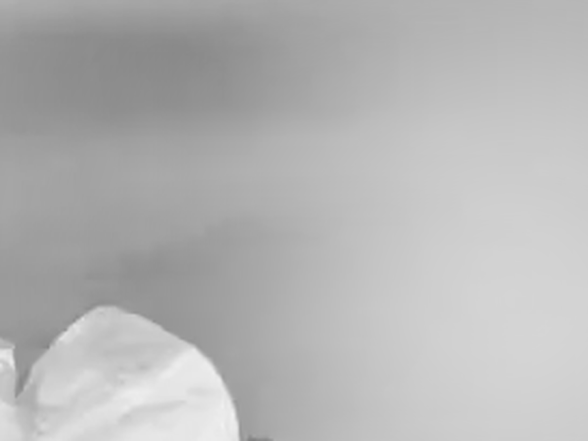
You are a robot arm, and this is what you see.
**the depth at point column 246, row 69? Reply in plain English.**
Looking through the camera, point column 246, row 69 is about 20.6 cm away.

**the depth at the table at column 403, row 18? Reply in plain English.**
Measured from the camera, the table at column 403, row 18 is 20.9 cm away.

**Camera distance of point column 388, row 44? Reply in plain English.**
From the viewpoint of this photo, point column 388, row 44 is 21.0 cm away.

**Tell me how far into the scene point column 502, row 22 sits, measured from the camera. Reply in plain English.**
The distance from the camera to point column 502, row 22 is 21.4 cm.

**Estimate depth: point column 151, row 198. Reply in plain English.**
From where the picture was taken, point column 151, row 198 is about 21.1 cm away.

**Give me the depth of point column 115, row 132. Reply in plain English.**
Point column 115, row 132 sits 20.4 cm from the camera.

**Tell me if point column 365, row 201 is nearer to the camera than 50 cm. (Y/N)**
Y

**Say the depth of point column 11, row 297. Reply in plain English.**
Seen from the camera, point column 11, row 297 lies at a depth of 21.2 cm.

